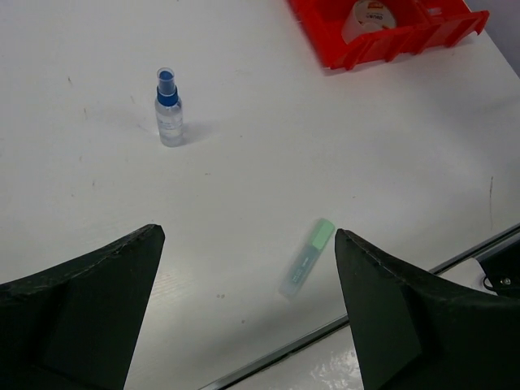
Input: From the jaws, how far left or right is the red bins at (340, 50)? A rough figure will do.
Output: Right: 128 millimetres
Input: Forward gap along the approach axis between gripper tips and the red bins at (340, 50)? A rough figure will do.
Output: 409 millimetres
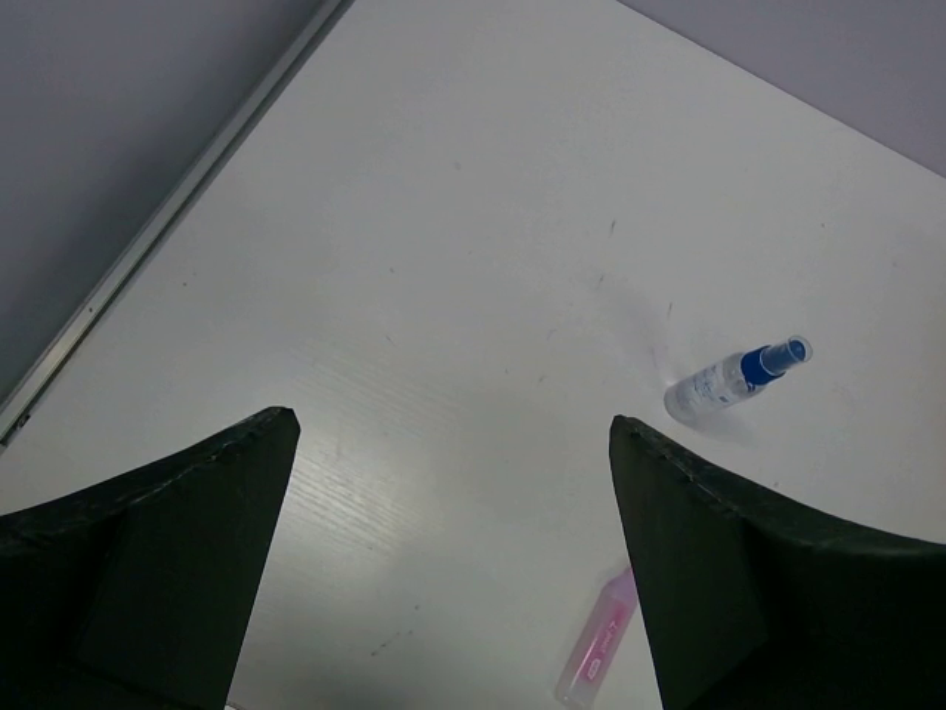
Input: From the jaws, how far left or right is the metal edge strip? A rough figure will do.
Output: Left: 223 millimetres
Input: Forward gap along the approach axis between gripper tips and the metal edge strip? A rough figure will do.
Output: 260 millimetres
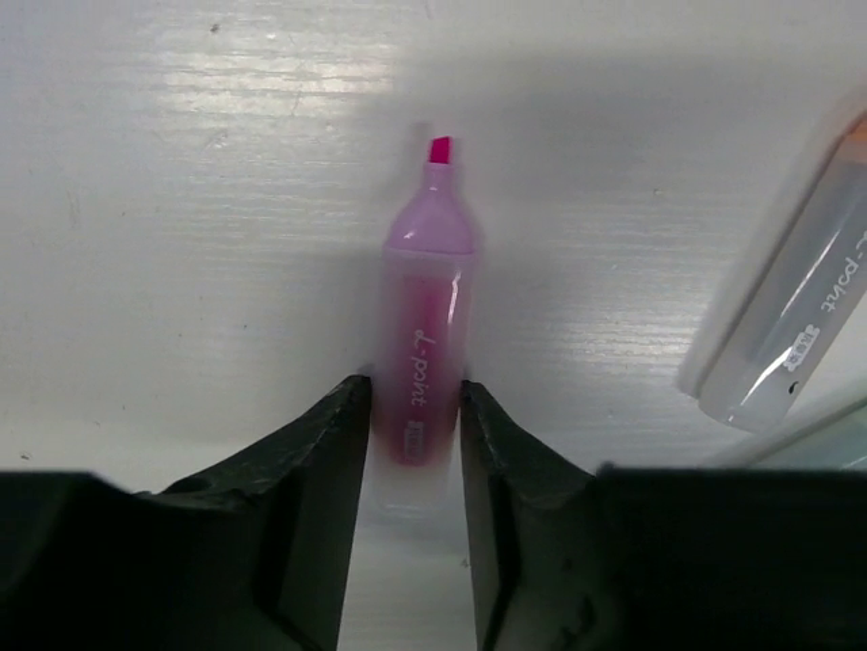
Input: From the jaws, how far left or right is the orange-tipped highlighter at (793, 312)? A rough figure will do.
Output: Right: 98 millimetres
Input: Forward gap along the approach axis between gripper tips and the orange-tipped highlighter at (793, 312)? A rough figure will do.
Output: 8 millimetres
